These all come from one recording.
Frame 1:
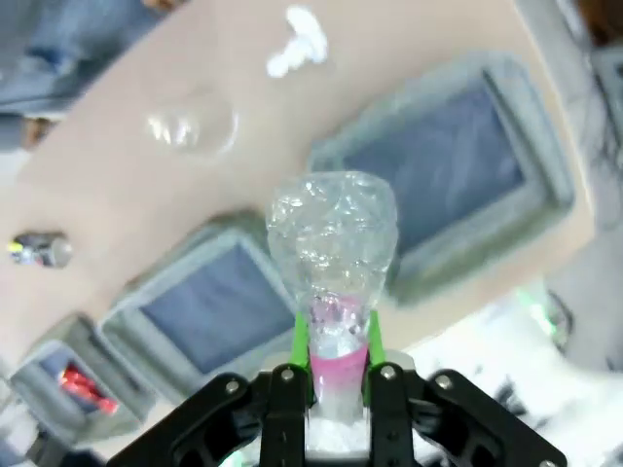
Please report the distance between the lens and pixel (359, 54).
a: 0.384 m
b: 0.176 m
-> a
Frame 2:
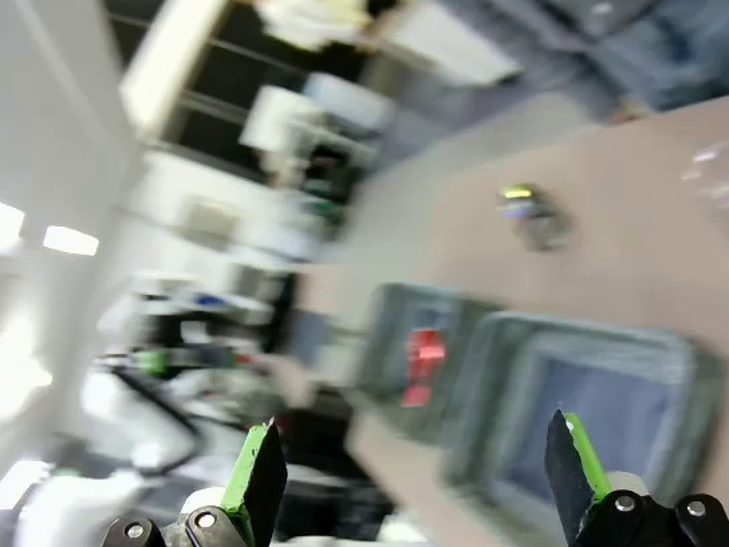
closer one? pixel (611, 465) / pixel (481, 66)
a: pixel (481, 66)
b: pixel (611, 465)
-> b
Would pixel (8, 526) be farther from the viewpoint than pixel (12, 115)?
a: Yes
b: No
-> a
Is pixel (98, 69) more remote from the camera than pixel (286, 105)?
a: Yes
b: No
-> b
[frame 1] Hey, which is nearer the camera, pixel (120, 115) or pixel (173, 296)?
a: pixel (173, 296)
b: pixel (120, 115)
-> b
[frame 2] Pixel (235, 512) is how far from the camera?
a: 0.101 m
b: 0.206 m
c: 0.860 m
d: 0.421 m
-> a
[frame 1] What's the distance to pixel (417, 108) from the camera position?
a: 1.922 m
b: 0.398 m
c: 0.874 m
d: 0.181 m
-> b
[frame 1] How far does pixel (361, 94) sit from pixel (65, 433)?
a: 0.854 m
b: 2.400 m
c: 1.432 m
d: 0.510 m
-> a
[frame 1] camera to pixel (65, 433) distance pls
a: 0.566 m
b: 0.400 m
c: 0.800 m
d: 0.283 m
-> a
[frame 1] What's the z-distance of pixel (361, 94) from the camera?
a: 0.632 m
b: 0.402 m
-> b
